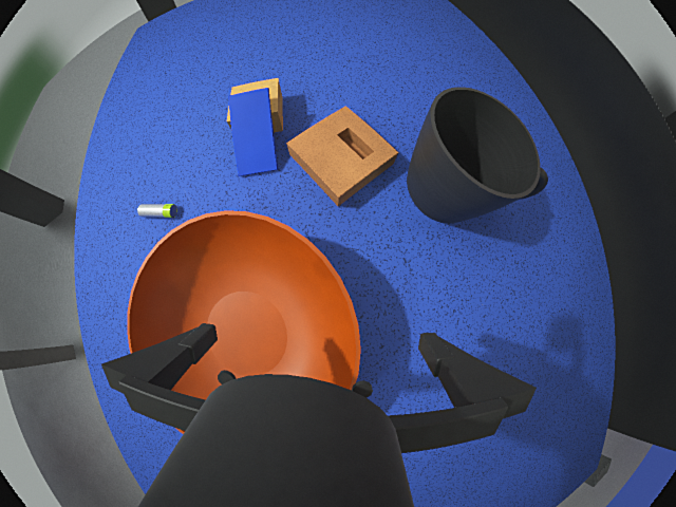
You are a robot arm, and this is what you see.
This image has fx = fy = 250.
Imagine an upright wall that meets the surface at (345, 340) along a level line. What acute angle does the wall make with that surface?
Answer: roughly 26 degrees
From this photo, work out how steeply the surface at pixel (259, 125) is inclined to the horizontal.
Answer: roughly 34 degrees
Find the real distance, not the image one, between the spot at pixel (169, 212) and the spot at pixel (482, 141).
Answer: roughly 31cm
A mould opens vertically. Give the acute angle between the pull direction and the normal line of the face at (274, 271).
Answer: roughly 32 degrees
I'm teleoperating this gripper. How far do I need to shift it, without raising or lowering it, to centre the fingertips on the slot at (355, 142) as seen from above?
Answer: roughly 16cm
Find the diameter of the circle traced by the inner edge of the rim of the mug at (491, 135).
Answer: roughly 9cm
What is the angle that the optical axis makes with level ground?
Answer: roughly 80 degrees
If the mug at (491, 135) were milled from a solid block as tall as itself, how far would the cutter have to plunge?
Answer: roughly 9cm
